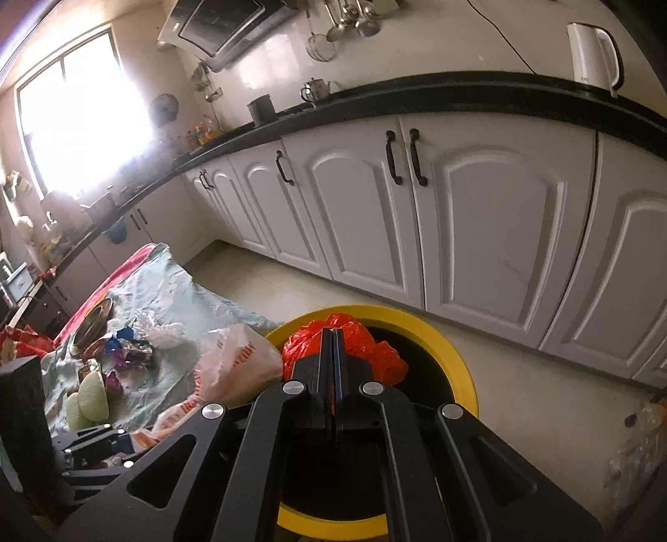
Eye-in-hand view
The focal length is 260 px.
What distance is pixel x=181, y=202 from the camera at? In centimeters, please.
Depth: 152.5 cm.

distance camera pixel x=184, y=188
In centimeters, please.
152.0 cm.

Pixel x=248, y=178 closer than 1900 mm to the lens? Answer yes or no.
Yes

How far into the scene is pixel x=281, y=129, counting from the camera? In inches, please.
It's about 25.2 in away.

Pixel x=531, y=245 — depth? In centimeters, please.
40.5 cm, roughly.

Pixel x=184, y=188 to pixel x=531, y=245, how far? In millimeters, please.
Roughly 1904 mm.

